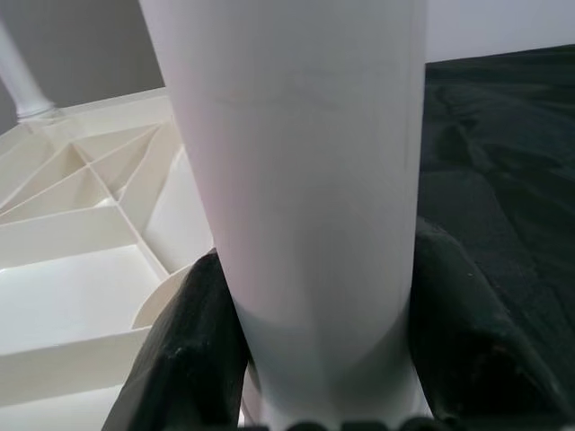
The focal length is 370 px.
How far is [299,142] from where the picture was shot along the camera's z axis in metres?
0.050

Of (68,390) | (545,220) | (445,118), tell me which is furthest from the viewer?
(445,118)

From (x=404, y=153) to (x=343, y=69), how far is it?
0.016m

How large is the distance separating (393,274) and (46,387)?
18.1cm

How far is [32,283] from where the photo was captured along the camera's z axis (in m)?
0.236

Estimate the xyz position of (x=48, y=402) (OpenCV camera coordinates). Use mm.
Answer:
(-111, 89, 166)

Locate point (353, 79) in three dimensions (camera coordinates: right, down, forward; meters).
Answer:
(0.009, -0.018, 0.049)

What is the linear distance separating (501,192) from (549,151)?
0.087 meters

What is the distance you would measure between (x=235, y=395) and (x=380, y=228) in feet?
0.134

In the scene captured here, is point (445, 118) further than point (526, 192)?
Yes

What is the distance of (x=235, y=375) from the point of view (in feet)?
0.218

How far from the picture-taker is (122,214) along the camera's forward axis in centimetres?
26.5

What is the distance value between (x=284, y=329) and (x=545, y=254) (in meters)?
0.208

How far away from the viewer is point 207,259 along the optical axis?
0.240 ft

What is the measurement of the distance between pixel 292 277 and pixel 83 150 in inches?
17.26

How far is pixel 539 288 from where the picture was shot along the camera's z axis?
0.189m

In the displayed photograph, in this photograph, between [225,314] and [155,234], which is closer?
[225,314]

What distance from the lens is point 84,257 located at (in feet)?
0.828

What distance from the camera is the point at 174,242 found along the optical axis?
0.812 ft

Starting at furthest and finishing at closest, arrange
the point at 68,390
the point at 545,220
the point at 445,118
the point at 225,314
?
the point at 445,118 → the point at 545,220 → the point at 68,390 → the point at 225,314

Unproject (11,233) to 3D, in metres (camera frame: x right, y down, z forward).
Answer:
(-0.201, 0.016, 0.260)

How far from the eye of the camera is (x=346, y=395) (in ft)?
0.225

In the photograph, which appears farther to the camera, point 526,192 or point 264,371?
point 526,192
